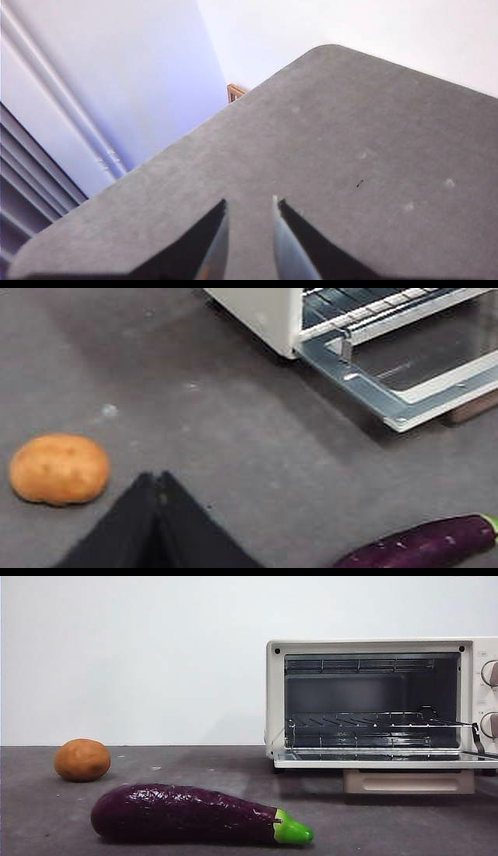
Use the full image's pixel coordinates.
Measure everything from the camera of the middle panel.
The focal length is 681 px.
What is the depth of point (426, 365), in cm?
72.9
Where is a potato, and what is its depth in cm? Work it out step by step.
Location: (61, 470)
Opposite edges: (8, 469), (111, 469)
Apparent size = 111 - 8 = 103 px
Actual size: about 9.3 cm
Depth = focal length * actual size / apparent size = 681 * 9.3 / 103 = 61.5 cm
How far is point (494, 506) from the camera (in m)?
0.575
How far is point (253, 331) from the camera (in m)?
0.772
